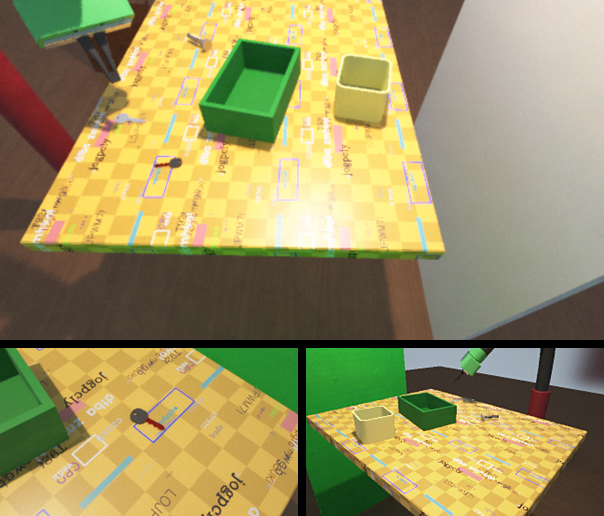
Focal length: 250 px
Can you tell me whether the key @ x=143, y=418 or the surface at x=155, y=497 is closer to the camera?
the surface at x=155, y=497
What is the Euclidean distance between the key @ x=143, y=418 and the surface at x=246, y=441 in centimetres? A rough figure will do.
approx. 11 cm
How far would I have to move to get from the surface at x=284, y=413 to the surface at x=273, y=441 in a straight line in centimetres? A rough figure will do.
approx. 4 cm
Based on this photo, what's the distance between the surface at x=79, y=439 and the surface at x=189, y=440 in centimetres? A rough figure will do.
approx. 12 cm
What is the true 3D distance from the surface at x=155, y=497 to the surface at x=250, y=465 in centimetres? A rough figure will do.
approx. 10 cm
